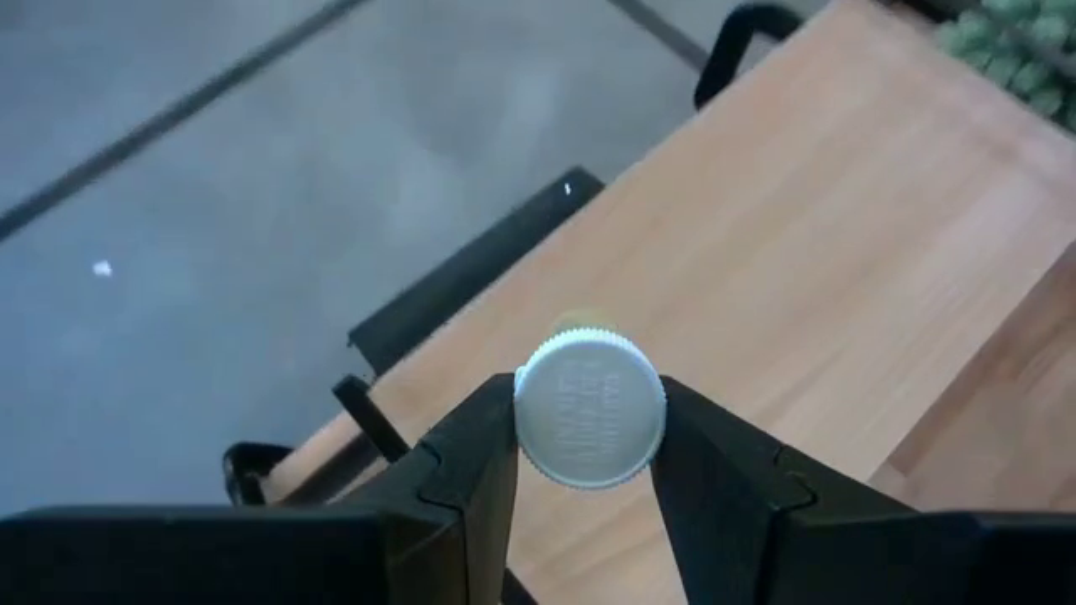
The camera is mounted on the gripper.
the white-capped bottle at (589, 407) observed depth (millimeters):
91
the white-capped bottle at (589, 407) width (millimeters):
27
